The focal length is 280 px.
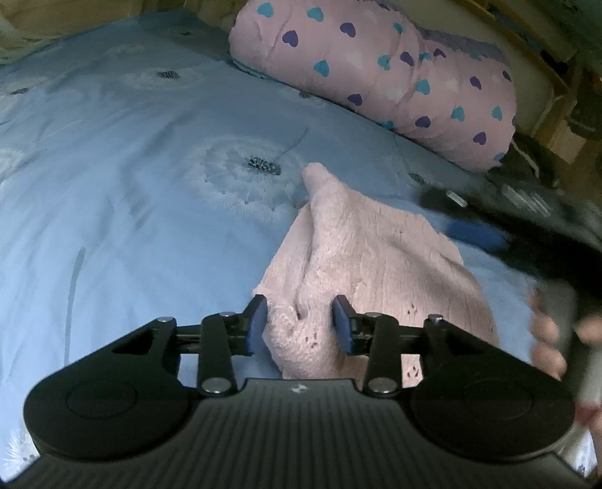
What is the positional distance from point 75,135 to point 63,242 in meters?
0.20

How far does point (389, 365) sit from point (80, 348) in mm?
192

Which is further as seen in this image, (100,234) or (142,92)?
(142,92)

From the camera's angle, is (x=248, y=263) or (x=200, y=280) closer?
(x=200, y=280)

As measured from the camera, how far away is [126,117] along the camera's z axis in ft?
1.11

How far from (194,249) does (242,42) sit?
2.088 ft

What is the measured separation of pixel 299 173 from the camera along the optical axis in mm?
382

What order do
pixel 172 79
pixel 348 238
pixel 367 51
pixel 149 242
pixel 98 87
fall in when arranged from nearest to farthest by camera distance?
pixel 348 238
pixel 149 242
pixel 98 87
pixel 172 79
pixel 367 51

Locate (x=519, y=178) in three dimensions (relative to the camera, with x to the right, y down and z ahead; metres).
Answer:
(0.895, -0.242, 0.877)

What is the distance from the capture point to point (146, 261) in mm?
209

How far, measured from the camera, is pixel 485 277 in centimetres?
37.7

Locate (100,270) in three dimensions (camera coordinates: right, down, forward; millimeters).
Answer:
(-161, 26, 184)

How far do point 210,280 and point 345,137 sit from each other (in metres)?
0.45

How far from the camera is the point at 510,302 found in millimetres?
354

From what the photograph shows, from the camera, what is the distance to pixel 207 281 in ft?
0.72

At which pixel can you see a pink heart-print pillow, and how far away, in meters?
[376, 72], 0.599 meters

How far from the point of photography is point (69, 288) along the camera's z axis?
0.16 metres

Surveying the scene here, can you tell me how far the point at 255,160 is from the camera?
0.37 meters
